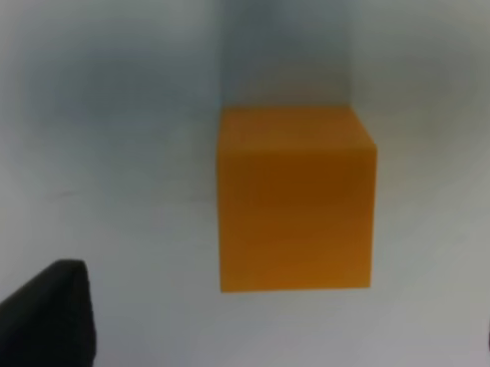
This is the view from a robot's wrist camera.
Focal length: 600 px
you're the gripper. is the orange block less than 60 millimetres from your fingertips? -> Yes
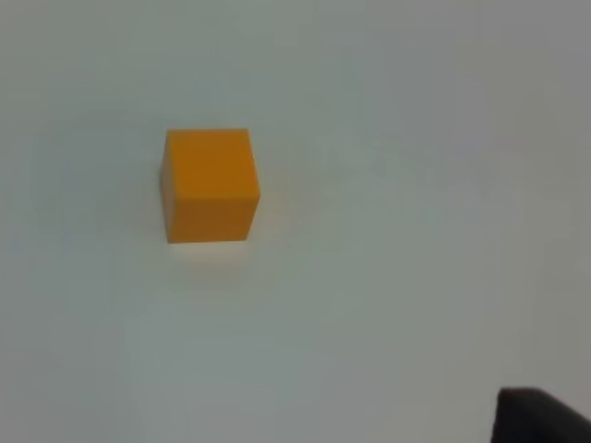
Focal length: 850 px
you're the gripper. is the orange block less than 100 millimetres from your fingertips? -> No
